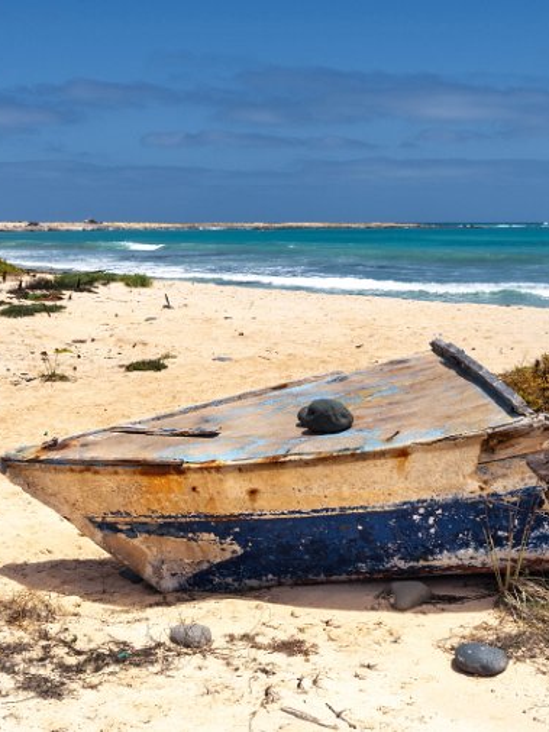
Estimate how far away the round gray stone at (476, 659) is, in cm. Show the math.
Endpoints: (453, 653), (508, 665)
Physical size ≈ 26.5 cm
Size in the image = sqrt((508 - 453)^2 + (665 - 653)^2) = 56 px
Focal length ≈ 810 px
Depth = focal length * physical size / size in the image = 810 * 26.5 / 56 = 383.3 cm
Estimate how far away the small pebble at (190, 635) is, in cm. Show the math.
Endpoints: (168, 635), (212, 635)
Physical size ≈ 22.4 cm
Size in the image = 212 - 168 = 44 px
Depth = focal length * physical size / size in the image = 810 * 22.4 / 44 = 412.4 cm
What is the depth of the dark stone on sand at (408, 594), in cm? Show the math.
Endpoints: (389, 593), (431, 593)
Physical size ≈ 23.8 cm
Size in the image = 431 - 389 = 42 px
Depth = focal length * physical size / size in the image = 810 * 23.8 / 42 = 459.0 cm
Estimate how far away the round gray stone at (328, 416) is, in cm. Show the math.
Endpoints: (296, 418), (352, 414)
Physical size ≈ 34.7 cm
Size in the image = sqrt((352 - 296)^2 + (418 - 414)^2) = 56 px
Depth = focal length * physical size / size in the image = 810 * 34.7 / 56 = 501.9 cm
